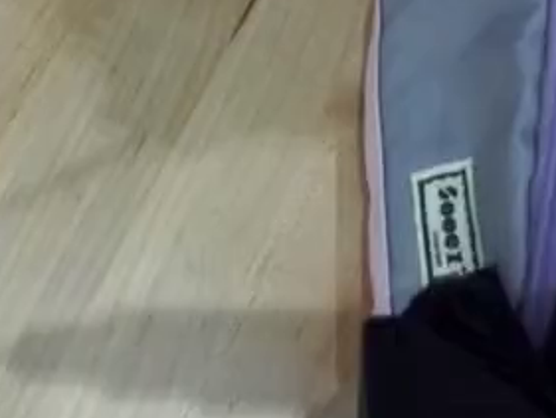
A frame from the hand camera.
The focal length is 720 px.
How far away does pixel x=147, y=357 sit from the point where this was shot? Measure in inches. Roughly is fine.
Approximately 10 in
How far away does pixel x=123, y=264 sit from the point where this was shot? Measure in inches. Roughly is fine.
Approximately 10 in
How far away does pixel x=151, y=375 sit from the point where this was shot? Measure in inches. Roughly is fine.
Approximately 10 in
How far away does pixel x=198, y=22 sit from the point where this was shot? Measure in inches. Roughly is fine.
Approximately 11 in
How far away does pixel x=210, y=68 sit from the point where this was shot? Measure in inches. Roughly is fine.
Approximately 11 in
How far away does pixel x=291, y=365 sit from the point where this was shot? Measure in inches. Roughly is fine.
Approximately 10 in
